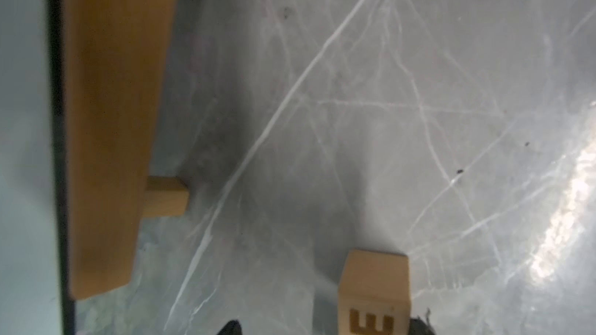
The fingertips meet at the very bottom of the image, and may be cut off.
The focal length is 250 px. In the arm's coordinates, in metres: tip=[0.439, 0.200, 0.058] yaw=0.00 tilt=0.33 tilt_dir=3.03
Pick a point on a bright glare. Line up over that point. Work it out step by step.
Bright glare: at (572, 189)
Where the gripper would land: (345, 257)
Error right in the image ≈ 0.084 m
Error up in the image ≈ 0.048 m
Image right, in the arm's axes = (cos(yaw), sin(yaw)) = (cos(0.00), sin(0.00)) = (1.000, 0.000)
Image up, in the arm's axes = (-sin(yaw), cos(yaw)) = (0.000, 1.000)
Move = error right × image right + error up × image up = 0.084 × (1.000, 0.000) + 0.048 × (0.000, 1.000) = (0.084, 0.048) m
Goal = tip + move = (0.439, 0.200) + (0.084, 0.048) = (0.523, 0.248) m
Distance to move = √(0.084² + 0.048²) = 0.097 m
Lined up to begin with (within 0.02 m)? 0.097 ≥ 0.02, so no
